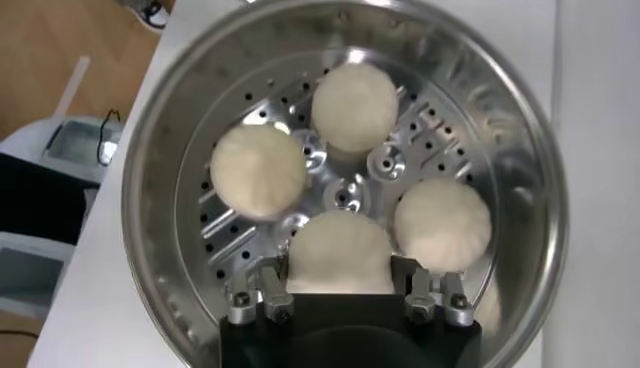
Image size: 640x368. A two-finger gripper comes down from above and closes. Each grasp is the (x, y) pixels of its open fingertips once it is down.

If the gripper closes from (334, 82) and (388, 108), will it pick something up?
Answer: No

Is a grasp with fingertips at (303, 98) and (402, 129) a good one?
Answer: Yes

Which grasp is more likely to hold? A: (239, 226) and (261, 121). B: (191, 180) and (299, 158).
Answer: A

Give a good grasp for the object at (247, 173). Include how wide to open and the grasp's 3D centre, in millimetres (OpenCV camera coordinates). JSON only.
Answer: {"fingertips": [[212, 201], [310, 149]], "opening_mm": 90, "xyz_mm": [-50, -11, 271]}

